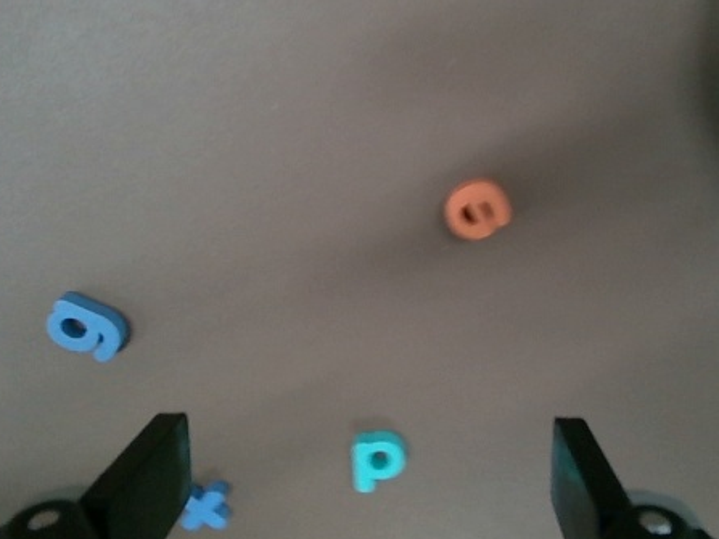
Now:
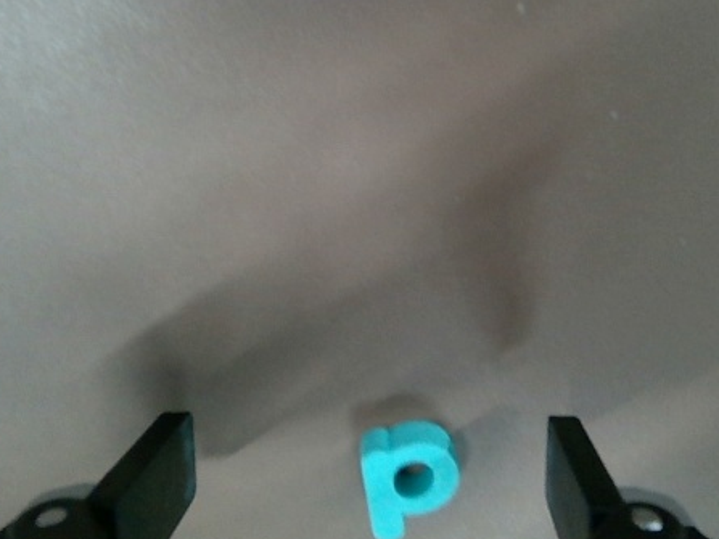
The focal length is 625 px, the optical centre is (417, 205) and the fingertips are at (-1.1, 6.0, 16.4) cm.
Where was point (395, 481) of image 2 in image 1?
[369, 460]
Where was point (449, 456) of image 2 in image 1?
[400, 449]
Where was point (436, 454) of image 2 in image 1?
[392, 447]
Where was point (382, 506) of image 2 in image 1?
[362, 473]
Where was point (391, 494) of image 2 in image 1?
[367, 467]
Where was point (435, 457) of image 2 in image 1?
[391, 449]
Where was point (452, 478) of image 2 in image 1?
[402, 461]
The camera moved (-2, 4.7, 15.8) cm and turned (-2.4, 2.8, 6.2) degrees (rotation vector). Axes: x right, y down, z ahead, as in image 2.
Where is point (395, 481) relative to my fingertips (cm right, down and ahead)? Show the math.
Match in image 1: (369, 460)
Lens distortion: small
Corrected for the turn = (369, 460) rotated by (2.4, -2.8, -6.2) degrees = (365, 436)
Shift in y = 436 − 481 = -45 px
Pixels from centre = 436 − 205 = 231 px
Depth = (focal length × move down − pixels from centre × move ahead) / shift = (625 × 4.7 − 231 × 15.8) / (-45) = (2937.5 − 3649.8) / (-45) = -712.3 / (-45) = 15.8 cm
Right of the camera = (x − centre x) × depth / focal length = (395 − 417) × 15.8 / 625 = -0.6 cm
Down from the camera = (y − centre y) × depth / focal length = (481 − 205) × 15.8 / 625 = 7.0 cm
Offset = (right, down, depth) − fingertips = (-0.6, 7.0, 15.8) − (-1.1, 6.0, 16.4) = (0.5, 1.0, -0.6) cm
Would the fingertips close on that exact spot? yes
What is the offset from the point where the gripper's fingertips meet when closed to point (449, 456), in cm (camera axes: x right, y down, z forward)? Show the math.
Match in image 1: (400, 449)
Lens distortion: small
Corrected for the turn = (400, 449) rotated by (2.4, -2.8, -6.2) degrees = (395, 422)
Shift in x = 395 − 449 = -54 px
Pixels from centre = 395 − 417 = -22 px
Depth = (focal length × move right − pixels from centre × move ahead) / shift = (625 × (-2) − (-22) × 15.8) / (-54) = (-1250 − (-347.6)) / (-54) = -902.4 / (-54) = 16.7 cm
Right of the camera = (x − centre x) × depth / focal length = (449 − 417) × 16.7 / 625 = 0.9 cm
Down from the camera = (y − centre y) × depth / focal length = (456 − 205) × 16.7 / 625 = 6.7 cm
Offset = (right, down, depth) − fingertips = (0.9, 6.7, 16.7) − (-1.1, 6.0, 16.4) = (2.0, 0.7, 0.3) cm
Would the fingertips close on that exact spot? yes
